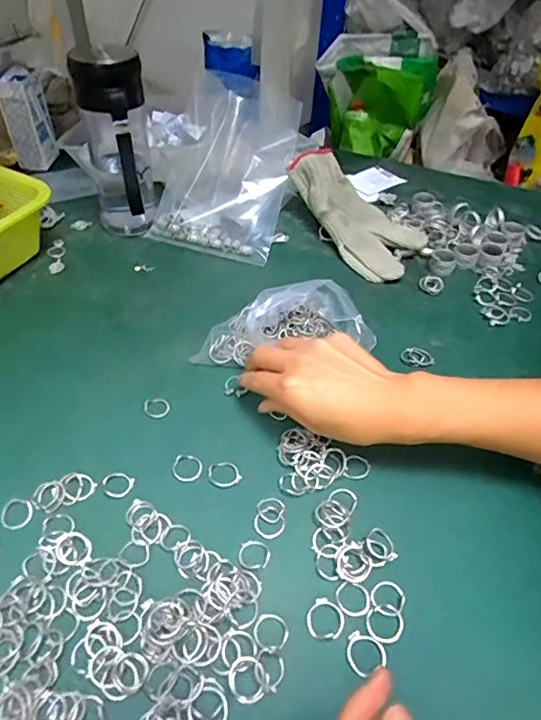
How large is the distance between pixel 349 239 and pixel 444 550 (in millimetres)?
345

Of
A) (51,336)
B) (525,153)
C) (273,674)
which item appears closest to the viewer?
(273,674)

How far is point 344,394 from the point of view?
0.347m

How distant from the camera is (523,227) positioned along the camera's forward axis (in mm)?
611

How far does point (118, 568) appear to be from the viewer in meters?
0.325

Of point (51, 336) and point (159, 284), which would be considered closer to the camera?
point (51, 336)

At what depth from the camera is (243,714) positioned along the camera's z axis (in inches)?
10.83

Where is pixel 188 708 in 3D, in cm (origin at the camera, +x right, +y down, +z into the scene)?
(-4.4, 18.7, 27.3)

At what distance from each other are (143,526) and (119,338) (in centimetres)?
19.3

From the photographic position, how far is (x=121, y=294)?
20.55 inches

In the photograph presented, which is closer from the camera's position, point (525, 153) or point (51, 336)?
point (51, 336)

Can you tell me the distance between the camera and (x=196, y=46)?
2.071 m

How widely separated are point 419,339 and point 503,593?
0.752 feet

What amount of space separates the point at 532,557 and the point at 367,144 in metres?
1.420

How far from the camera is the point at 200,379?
0.444 meters

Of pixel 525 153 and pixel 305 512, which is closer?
pixel 305 512

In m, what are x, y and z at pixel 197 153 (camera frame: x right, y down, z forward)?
(-0.082, -0.232, 0.572)

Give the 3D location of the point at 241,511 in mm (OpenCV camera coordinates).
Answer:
(-20, 106, 357)

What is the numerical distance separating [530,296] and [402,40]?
1300 mm

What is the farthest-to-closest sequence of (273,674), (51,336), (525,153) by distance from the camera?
(525,153) → (51,336) → (273,674)

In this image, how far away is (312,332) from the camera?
453 millimetres

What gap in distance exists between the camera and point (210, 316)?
19.68 inches

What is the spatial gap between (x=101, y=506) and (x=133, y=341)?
16.9 centimetres
